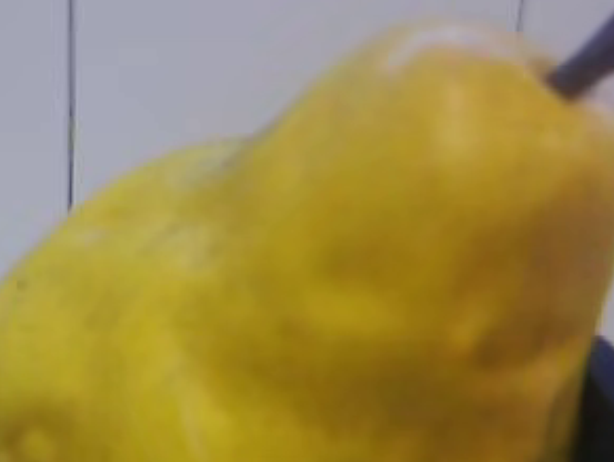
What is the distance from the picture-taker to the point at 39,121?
90.9cm

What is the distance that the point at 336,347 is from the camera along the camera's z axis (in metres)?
0.086

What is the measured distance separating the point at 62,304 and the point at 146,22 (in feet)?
2.613

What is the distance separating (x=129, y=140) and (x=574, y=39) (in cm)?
39.7

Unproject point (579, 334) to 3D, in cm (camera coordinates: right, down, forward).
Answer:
(2.4, 0.9, 9.6)

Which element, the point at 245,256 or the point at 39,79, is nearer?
the point at 245,256

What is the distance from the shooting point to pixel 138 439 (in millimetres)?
88

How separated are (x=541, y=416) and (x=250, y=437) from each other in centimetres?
2.7

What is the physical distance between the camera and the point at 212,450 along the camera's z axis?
87mm

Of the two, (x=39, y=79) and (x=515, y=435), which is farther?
(x=39, y=79)

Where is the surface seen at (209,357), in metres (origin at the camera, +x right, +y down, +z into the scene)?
(-0.008, 0.011, 0.090)

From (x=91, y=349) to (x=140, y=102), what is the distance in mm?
824

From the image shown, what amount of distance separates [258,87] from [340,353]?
82.5 centimetres

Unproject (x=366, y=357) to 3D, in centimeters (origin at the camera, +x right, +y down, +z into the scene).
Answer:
(0.5, 1.0, 8.6)

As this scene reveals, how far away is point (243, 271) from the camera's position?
90mm

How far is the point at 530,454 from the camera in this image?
0.097m

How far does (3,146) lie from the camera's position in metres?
0.916

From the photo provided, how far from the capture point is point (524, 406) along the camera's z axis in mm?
94

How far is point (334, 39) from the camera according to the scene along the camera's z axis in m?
0.883

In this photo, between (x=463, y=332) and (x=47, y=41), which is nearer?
(x=463, y=332)

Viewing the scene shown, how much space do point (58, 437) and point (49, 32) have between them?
2.710ft
